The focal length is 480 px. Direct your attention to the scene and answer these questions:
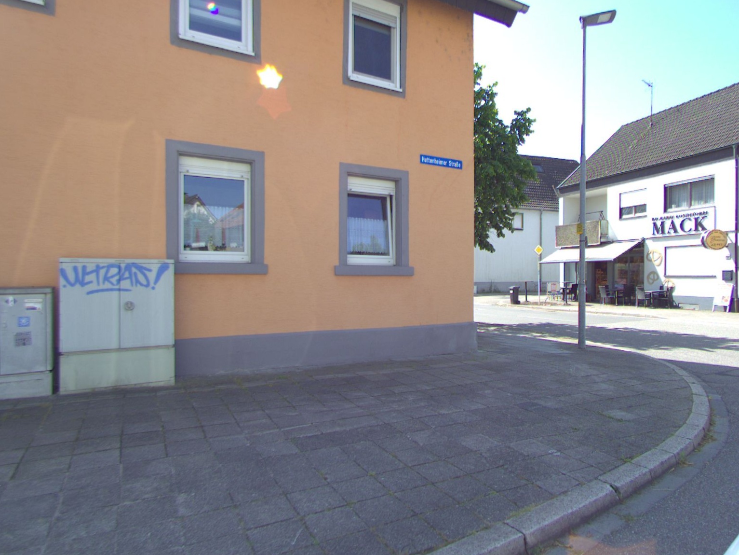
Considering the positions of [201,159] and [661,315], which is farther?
[661,315]

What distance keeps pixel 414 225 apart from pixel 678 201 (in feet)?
62.4

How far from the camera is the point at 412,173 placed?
7.91m

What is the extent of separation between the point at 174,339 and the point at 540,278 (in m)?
37.9

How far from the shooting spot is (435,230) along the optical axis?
26.7ft

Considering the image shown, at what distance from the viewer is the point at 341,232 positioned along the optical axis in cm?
731

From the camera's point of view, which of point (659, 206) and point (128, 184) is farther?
point (659, 206)

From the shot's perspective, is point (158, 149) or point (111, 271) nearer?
point (111, 271)

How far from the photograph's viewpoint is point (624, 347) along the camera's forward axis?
9.41 meters

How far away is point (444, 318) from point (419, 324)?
56 centimetres

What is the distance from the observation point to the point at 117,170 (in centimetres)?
596

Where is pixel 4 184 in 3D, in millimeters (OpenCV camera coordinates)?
(-3998, -987, 5439)

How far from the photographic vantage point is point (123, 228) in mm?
6011

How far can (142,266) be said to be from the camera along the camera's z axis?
5662 mm

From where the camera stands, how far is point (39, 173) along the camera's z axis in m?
5.59

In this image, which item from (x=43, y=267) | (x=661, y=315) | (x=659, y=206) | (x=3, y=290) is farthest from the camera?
(x=659, y=206)

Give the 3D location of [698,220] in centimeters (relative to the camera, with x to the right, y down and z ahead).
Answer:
(1403, -233, 1975)

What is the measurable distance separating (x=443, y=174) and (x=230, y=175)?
356 centimetres

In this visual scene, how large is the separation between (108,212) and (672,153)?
76.1 feet

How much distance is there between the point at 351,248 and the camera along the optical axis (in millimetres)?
7793

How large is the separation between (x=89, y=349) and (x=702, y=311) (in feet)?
67.6

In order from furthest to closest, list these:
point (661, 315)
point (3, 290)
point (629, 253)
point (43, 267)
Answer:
1. point (629, 253)
2. point (661, 315)
3. point (43, 267)
4. point (3, 290)

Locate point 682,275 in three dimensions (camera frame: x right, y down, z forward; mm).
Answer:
(13916, -75, 20641)
